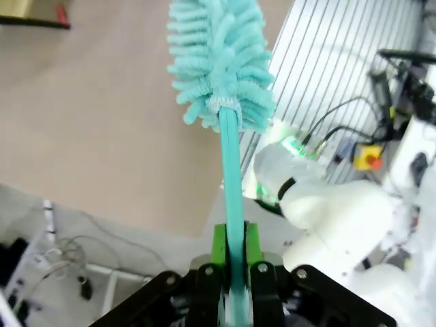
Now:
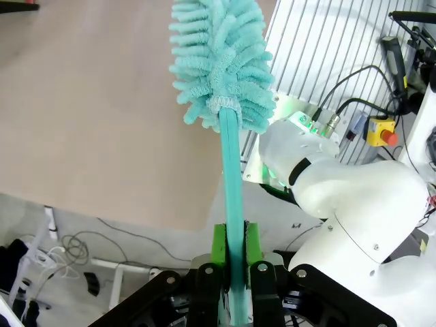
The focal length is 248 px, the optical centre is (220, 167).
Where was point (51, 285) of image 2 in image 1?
[44, 286]
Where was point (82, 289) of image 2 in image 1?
[75, 293]
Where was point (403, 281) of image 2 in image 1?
[371, 283]
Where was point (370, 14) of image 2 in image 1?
[361, 51]
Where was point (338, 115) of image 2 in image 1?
[326, 141]
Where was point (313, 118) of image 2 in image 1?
[303, 143]
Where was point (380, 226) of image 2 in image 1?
[349, 234]
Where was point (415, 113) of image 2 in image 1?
[399, 140]
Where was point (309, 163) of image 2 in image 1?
[295, 181]
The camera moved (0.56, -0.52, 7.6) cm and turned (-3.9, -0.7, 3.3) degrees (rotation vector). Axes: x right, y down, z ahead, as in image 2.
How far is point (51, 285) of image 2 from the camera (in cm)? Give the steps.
Match in image 1: (44, 286)
Lens distortion: too large to triangulate
Depth ≈ 187.4 cm
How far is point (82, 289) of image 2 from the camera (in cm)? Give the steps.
Match in image 1: (75, 293)
Lens distortion: too large to triangulate
Depth ≈ 192.6 cm
